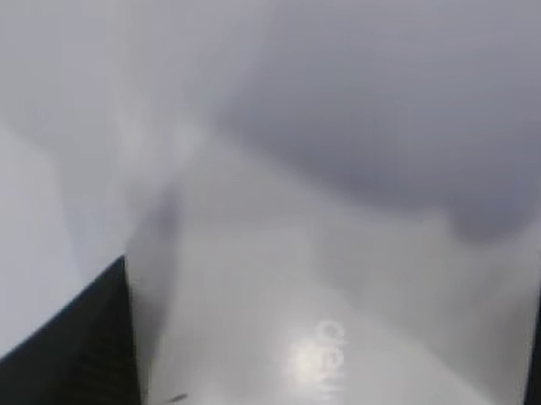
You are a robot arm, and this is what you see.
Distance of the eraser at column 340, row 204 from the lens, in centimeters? 10 centimetres
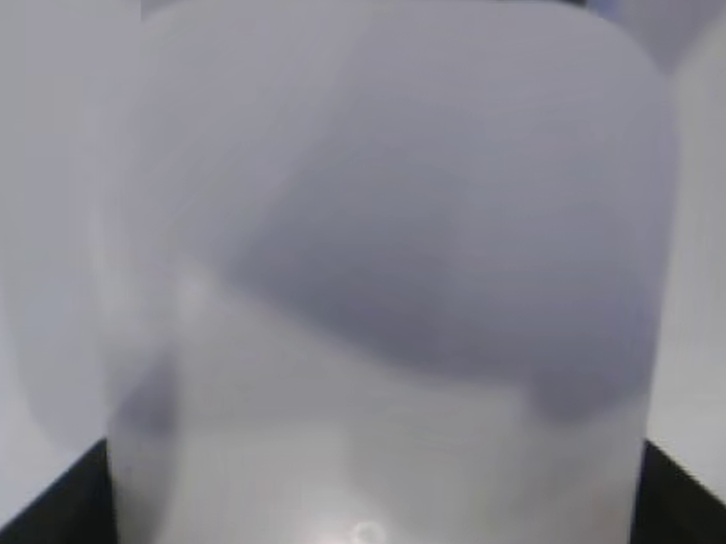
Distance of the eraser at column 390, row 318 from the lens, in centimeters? 10 centimetres
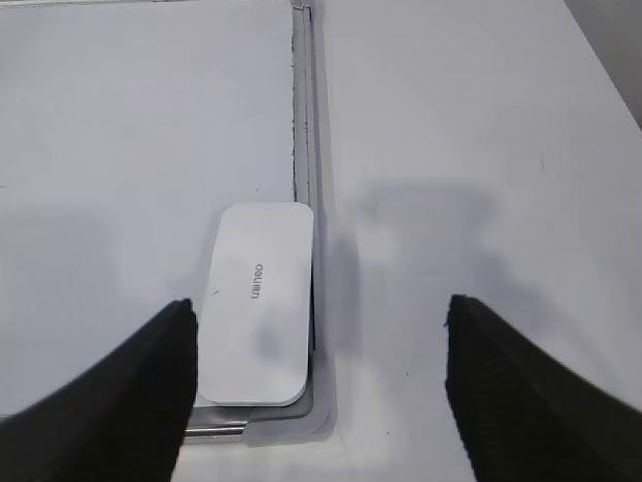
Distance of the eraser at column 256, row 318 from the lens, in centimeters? 28 centimetres
